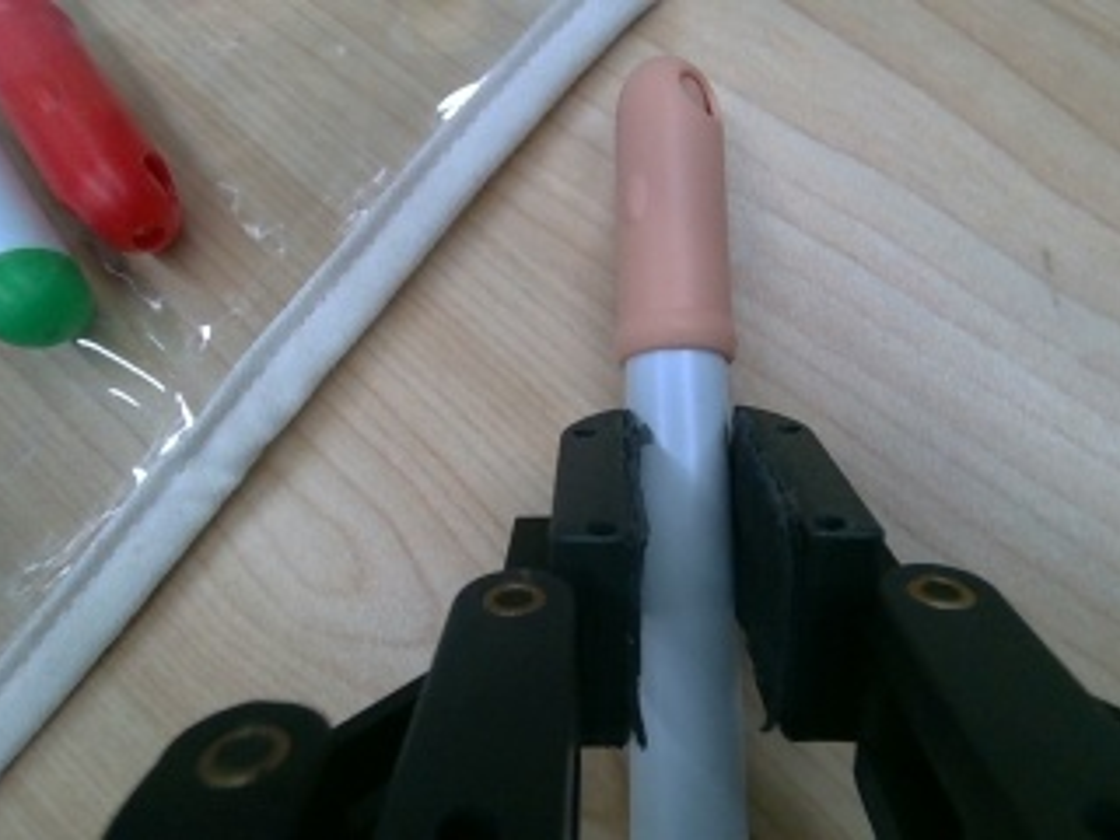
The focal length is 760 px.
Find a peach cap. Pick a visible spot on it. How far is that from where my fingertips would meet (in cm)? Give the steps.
Where the fingertips would meet: pixel (674, 464), depth ≈ 11.2 cm
Peach cap: pixel (673, 194), depth ≈ 9.2 cm
Forward = object depth - fingertip depth = 9.2 - 11.2 = -2.0 cm
Right of the fingertips ≈ -0.2 cm
Down from the fingertips ≈ -3.4 cm
Distance = √(forward² + right² + down²) = √((-2.0)² + (-0.2)² + (-3.4)²) = 3.9 cm
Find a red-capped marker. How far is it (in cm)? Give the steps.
Pixel: (64, 120)
Edges: (24, 152), (114, 91)
Span in the image = √((114 - 24)² + (152 - 91)²) = 109 px
Physical span ≈ 1.6 cm
Depth = focal length × physical span / span in the image = 760 × 1.6 / 109 = 11.2 cm
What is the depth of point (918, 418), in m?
0.114
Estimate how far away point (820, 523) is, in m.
0.069
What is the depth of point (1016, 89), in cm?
12.4
